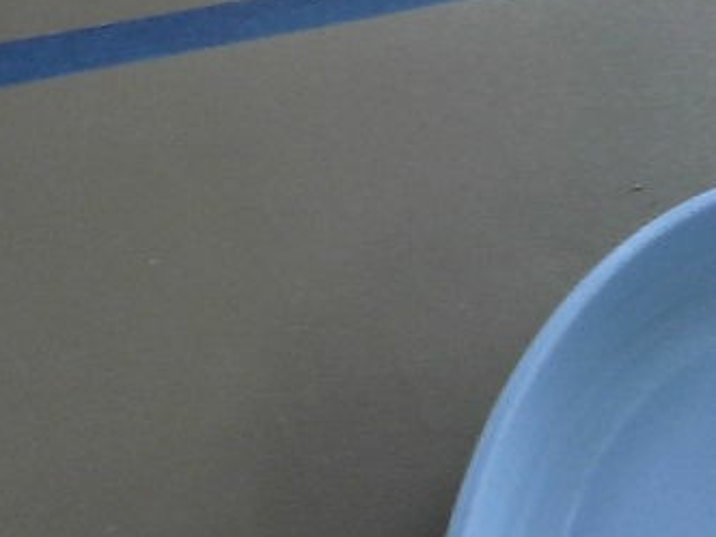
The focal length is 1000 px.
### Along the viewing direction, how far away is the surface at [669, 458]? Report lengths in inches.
I'd estimate 7.9 inches.

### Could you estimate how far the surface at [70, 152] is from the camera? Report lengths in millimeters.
It's roughly 213 millimeters from the lens.

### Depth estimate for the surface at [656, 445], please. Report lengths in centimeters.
Roughly 20.0 centimeters from the viewpoint.

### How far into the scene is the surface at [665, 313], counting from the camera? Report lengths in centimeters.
The depth is 19.4 centimeters.

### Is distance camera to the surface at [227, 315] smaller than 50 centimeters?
yes

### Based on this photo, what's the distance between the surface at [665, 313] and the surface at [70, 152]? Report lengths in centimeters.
12.6 centimeters

